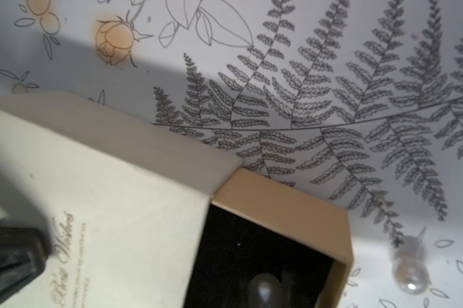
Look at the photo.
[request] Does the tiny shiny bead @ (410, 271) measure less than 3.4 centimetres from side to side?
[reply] yep
